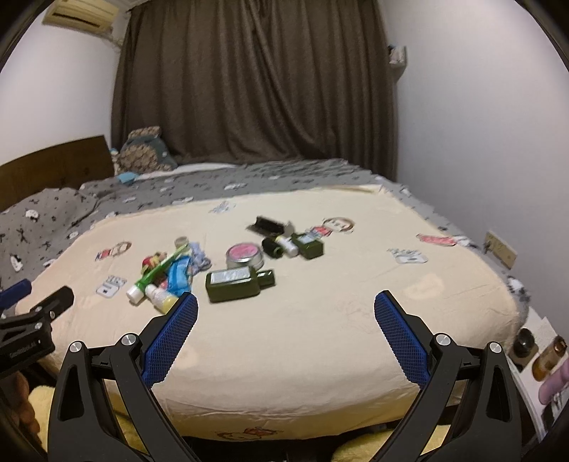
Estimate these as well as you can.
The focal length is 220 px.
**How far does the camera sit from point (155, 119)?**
59.3 in.

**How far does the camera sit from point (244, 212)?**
24.6 in.

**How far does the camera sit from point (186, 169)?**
59.9 in.

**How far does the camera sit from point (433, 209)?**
23.0 in.

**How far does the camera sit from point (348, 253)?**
16.1 in.

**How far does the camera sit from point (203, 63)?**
51.0 in.

